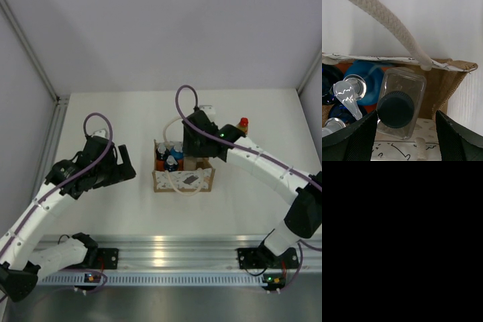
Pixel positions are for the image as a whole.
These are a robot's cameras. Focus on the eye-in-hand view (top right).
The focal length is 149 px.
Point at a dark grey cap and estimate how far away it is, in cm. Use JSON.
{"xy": [397, 107], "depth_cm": 13.6}
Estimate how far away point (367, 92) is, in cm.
17.0
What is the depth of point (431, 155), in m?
0.173
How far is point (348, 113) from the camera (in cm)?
18.6
